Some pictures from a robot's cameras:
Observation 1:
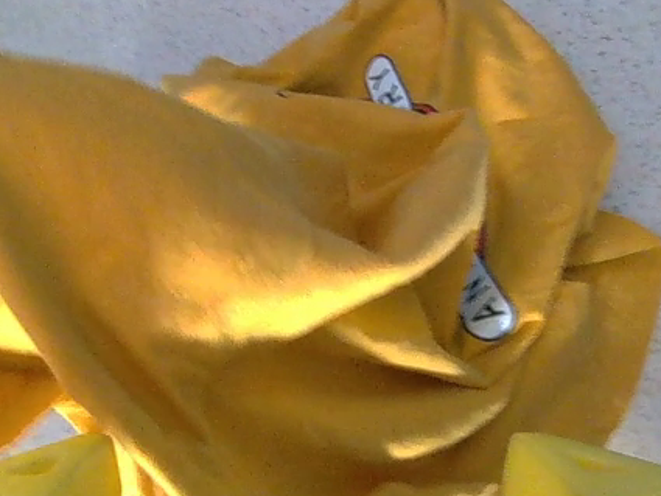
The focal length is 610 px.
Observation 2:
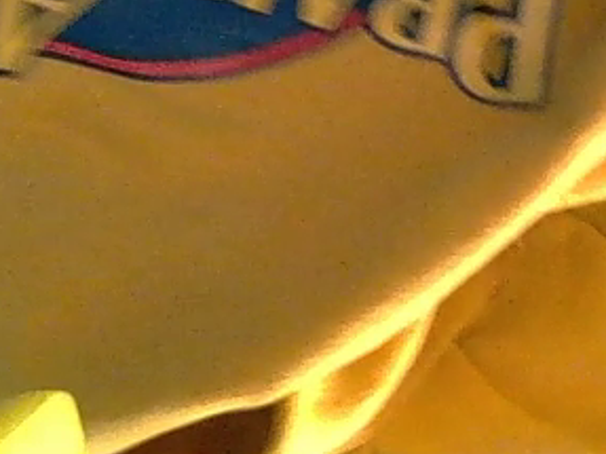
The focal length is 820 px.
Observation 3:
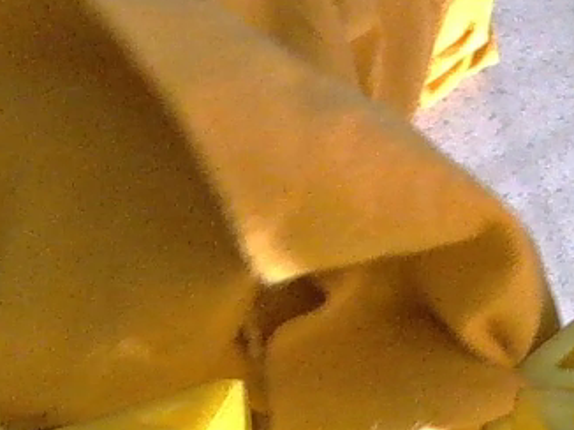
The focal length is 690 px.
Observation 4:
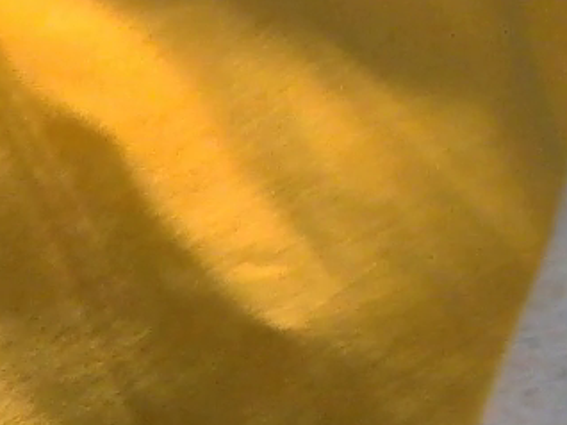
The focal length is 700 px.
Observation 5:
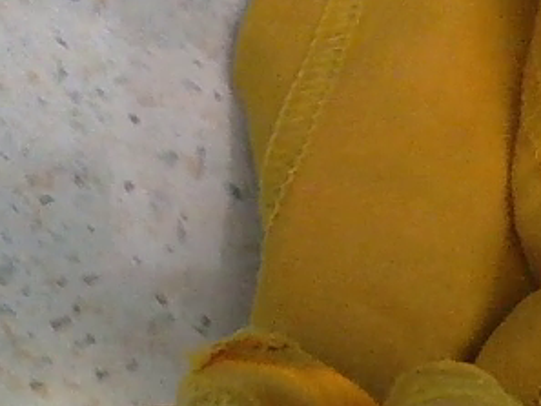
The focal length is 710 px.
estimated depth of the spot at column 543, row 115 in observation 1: 27.1 cm.
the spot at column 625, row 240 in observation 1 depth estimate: 27.3 cm.
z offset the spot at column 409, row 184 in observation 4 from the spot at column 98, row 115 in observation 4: 2.2 cm.
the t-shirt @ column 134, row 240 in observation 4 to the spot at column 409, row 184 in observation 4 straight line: 6.1 cm.
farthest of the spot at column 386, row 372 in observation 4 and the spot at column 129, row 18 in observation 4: The spot at column 386, row 372 in observation 4.
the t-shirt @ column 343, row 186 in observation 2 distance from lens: 15.3 cm.
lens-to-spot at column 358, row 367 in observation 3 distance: 10.2 cm.
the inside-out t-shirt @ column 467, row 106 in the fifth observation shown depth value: 15.6 cm.
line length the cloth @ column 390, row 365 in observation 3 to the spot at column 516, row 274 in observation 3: 2.3 cm.
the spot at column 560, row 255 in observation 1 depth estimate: 24.7 cm.
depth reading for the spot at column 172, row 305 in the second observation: 14.7 cm.
